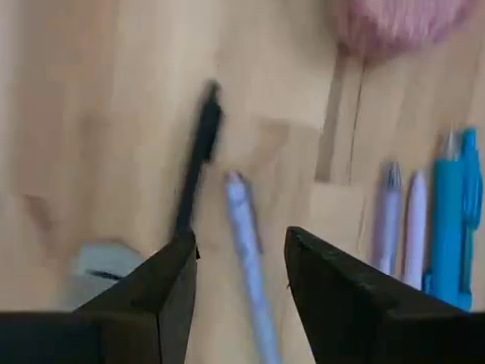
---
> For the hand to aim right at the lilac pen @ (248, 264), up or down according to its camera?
down
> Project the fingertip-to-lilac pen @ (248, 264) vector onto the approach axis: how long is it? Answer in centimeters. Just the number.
6.0
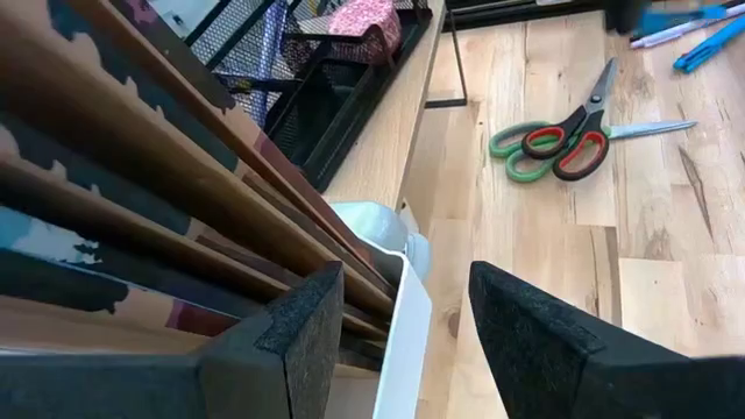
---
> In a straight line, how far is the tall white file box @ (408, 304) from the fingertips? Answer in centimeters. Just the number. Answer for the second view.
6.6
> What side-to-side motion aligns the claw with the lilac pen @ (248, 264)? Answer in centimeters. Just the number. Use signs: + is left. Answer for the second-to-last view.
-1.1
